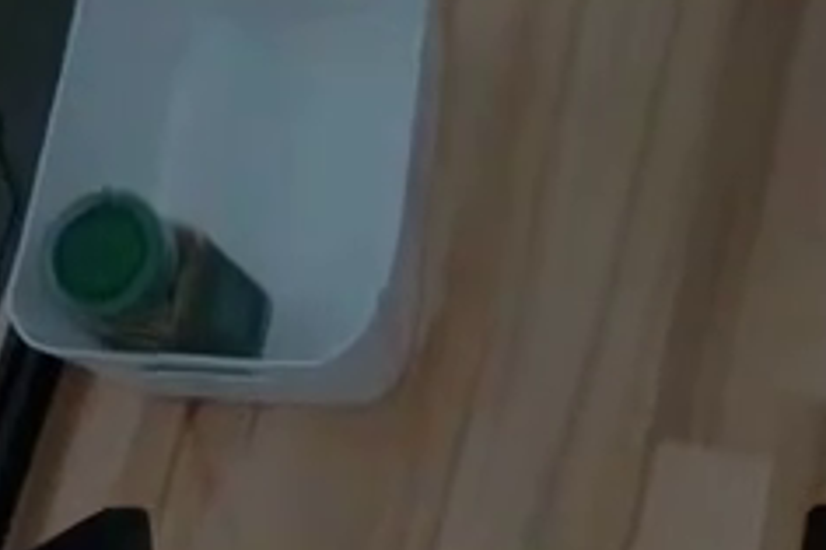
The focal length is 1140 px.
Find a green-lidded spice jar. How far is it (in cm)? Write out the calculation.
Position in the image: (145, 275)
Endpoints: (122, 348), (191, 231)
Apparent span = √((191 - 122)² + (348 - 231)²) = 136 px
Physical span ≈ 4.6 cm
Depth = focal length × physical span / apparent span = 1140 × 4.6 / 136 = 38.6 cm
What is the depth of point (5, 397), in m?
0.479
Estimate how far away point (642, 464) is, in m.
0.419
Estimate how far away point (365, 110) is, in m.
0.486
